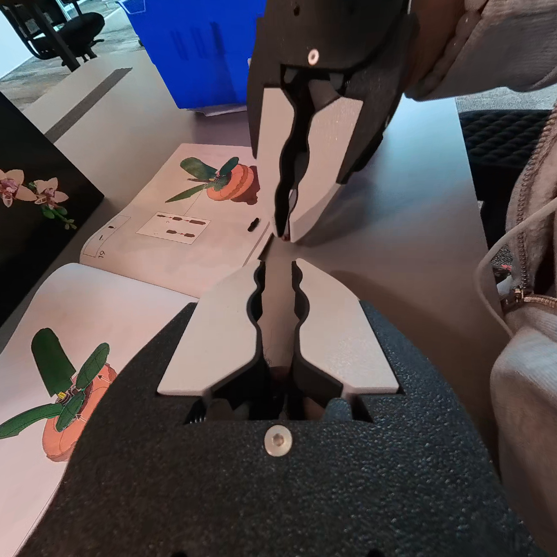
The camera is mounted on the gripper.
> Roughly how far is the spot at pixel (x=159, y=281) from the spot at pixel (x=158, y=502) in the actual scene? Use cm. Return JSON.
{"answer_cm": 18.1}
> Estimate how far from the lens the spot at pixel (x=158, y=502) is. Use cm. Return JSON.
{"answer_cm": 4.2}
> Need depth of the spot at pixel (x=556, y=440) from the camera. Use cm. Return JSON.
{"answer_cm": 8.5}
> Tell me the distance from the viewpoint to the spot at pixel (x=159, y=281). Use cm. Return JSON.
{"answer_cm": 20.0}
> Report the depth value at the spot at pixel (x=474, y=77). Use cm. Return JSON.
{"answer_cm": 16.4}
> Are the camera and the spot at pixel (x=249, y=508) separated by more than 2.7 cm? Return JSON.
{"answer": true}
